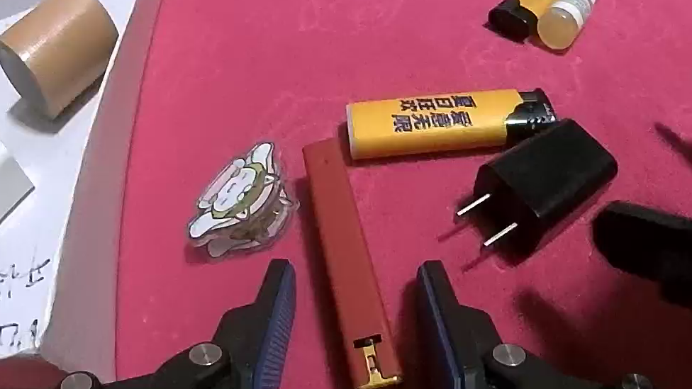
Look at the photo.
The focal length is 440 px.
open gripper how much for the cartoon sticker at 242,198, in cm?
3.5 centimeters
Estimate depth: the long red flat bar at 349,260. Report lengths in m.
0.117 meters
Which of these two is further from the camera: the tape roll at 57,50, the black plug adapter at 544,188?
The tape roll
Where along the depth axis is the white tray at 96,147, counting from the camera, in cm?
12.4 centimeters
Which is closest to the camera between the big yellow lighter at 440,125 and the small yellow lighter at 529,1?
The big yellow lighter
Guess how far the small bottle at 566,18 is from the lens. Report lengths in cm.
18.4 centimeters
